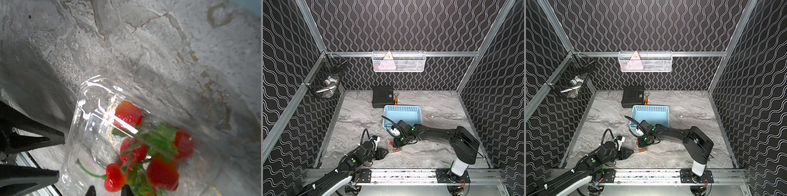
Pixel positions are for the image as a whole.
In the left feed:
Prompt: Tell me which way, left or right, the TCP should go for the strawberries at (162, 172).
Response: Easy: right.

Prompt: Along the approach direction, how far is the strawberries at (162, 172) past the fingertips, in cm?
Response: 1.4 cm more.

